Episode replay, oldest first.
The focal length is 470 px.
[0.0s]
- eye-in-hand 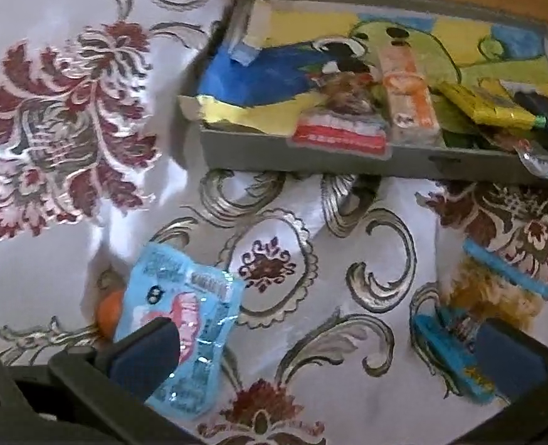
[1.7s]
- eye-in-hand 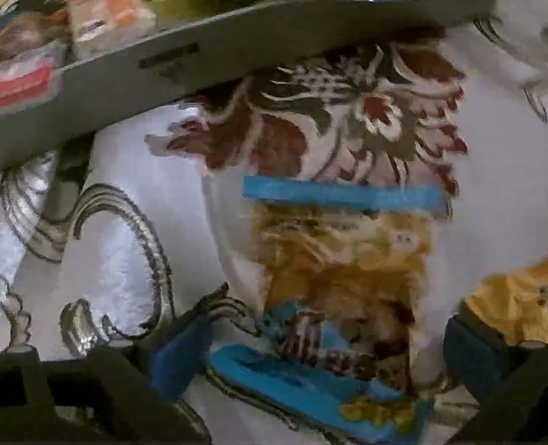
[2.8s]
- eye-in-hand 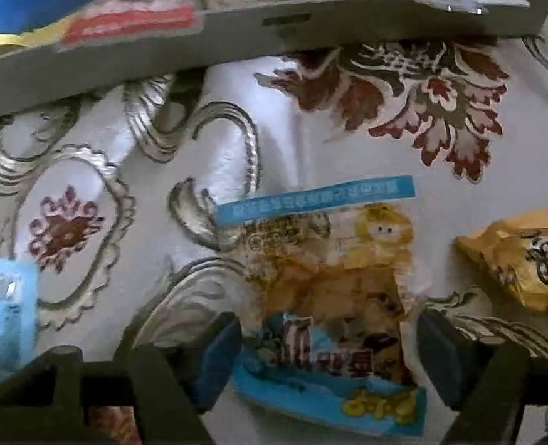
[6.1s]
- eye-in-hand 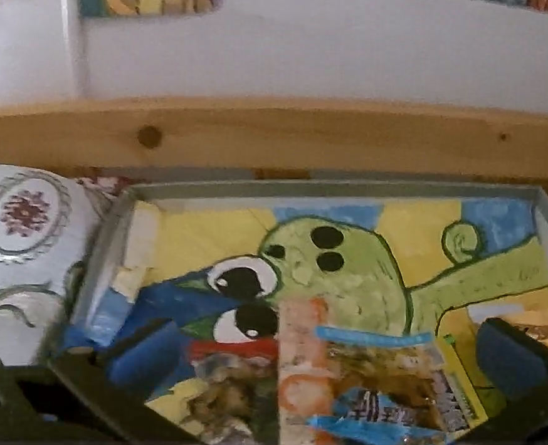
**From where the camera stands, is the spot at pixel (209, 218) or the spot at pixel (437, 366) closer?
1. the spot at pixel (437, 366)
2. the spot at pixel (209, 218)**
1. the spot at pixel (437, 366)

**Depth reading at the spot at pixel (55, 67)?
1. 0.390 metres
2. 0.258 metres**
1. 0.390 metres

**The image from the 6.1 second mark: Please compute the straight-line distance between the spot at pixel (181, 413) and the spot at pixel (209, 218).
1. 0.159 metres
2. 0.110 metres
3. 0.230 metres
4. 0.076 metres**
1. 0.159 metres

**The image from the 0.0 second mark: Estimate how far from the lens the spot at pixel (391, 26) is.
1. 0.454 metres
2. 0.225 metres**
1. 0.454 metres

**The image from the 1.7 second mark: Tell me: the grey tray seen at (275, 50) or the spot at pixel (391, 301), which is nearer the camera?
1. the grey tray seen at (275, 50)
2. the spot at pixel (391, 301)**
2. the spot at pixel (391, 301)

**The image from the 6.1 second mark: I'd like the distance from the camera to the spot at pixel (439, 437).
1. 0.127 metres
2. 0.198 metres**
2. 0.198 metres

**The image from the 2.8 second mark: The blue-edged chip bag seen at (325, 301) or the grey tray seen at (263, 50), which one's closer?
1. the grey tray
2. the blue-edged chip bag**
2. the blue-edged chip bag

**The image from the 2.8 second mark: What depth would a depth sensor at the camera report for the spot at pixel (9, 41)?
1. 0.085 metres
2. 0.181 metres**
2. 0.181 metres

